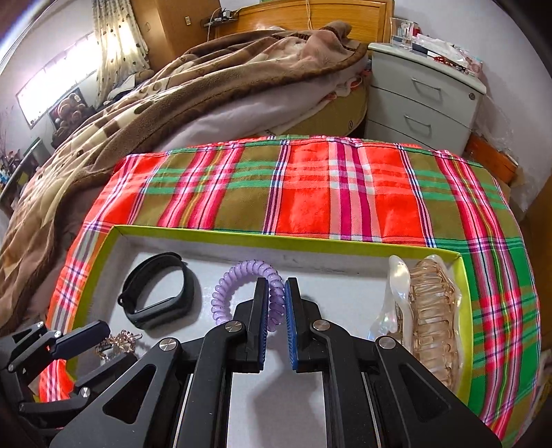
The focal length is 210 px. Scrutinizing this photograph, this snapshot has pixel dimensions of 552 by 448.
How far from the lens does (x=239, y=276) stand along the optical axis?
0.137 meters

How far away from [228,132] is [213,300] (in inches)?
14.34

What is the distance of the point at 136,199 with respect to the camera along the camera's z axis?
20.9cm

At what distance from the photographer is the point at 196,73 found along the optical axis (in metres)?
0.650

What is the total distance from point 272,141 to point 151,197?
6.01 inches

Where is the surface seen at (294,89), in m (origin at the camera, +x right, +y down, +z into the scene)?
(0.046, -0.332, 0.415)

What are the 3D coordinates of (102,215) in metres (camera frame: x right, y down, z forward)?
(-0.214, -0.019, 0.200)

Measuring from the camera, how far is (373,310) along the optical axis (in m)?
0.119

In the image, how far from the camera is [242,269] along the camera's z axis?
137mm

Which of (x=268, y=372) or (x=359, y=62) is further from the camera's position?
(x=359, y=62)

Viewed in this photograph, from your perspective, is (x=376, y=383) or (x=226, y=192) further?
(x=226, y=192)

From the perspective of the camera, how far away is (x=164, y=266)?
15.4cm

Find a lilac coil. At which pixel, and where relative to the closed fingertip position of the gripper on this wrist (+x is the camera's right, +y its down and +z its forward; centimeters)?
[242, 293], offset (-2.3, 0.5, 0.8)

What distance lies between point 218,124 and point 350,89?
494 mm

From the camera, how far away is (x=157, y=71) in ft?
4.611

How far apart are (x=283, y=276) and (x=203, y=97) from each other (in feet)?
1.394

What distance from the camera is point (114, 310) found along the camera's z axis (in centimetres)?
14.0

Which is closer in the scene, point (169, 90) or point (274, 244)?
point (274, 244)
